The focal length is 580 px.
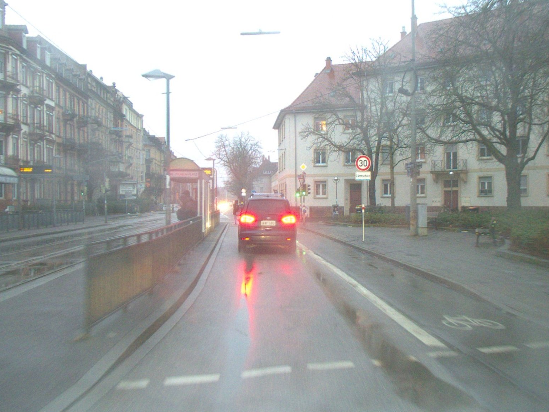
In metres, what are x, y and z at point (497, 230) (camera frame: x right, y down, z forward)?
(8.29, 0.88, 21.09)

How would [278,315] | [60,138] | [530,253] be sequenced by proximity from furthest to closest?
[60,138] > [530,253] > [278,315]

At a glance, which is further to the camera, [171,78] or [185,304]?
[171,78]

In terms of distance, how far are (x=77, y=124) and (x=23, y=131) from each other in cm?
1951

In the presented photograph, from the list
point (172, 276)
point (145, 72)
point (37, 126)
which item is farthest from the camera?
point (37, 126)

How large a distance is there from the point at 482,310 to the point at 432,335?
199cm

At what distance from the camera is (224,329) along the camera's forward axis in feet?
24.2

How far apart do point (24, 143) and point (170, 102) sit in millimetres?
51958

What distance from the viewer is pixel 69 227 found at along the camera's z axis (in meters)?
32.8

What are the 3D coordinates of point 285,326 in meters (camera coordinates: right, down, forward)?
(0.14, 1.47, 7.34)

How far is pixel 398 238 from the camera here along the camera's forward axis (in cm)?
2220

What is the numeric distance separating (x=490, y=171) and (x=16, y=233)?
37.5 metres

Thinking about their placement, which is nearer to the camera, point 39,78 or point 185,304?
point 185,304

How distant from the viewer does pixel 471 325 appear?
299 inches

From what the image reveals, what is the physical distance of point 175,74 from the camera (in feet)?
39.8

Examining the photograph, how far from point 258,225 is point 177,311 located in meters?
9.15

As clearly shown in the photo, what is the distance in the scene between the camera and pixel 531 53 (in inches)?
377

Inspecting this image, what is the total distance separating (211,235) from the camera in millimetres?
25425

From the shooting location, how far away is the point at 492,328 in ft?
24.1

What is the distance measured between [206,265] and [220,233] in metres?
13.1

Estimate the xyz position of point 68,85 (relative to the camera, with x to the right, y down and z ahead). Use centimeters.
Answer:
(-2563, -1431, 7306)

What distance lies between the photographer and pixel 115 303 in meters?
6.99

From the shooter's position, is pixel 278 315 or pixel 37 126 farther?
pixel 37 126
